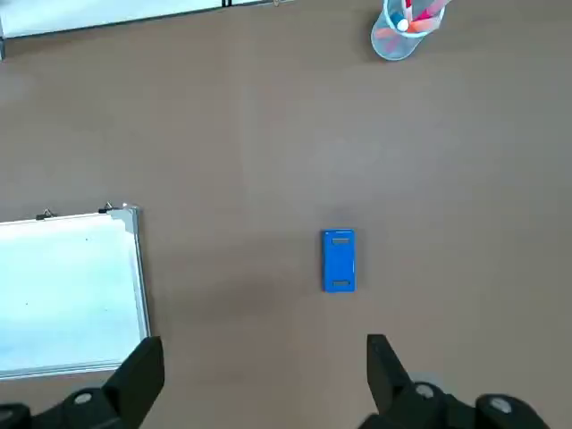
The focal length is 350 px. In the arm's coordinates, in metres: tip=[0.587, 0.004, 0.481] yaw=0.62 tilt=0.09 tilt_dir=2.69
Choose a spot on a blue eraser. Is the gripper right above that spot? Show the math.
Blue eraser: pixel (338, 241)
Where the gripper would land: (294, 236)
Error right in the image: about 0.074 m
Error up in the image: about -0.005 m
Image right, in the arm's axes = (cos(yaw), sin(yaw)) = (cos(0.62), sin(0.62)) = (0.814, 0.581)
Image up, in the arm's axes = (-sin(yaw), cos(yaw)) = (-0.581, 0.814)
Move = error right * image right + error up * image up = 0.074 * (0.814, 0.581) + (-0.005) * (-0.581, 0.814) = (0.063, 0.039) m
Goal = tip + move = (0.587, 0.004) + (0.063, 0.039) = (0.650, 0.043) m
Distance to move = sqrt(0.063^2 + 0.039^2) = 0.074 m
Lined up (within 0.02 m)? 0.074 >= 0.02, so no
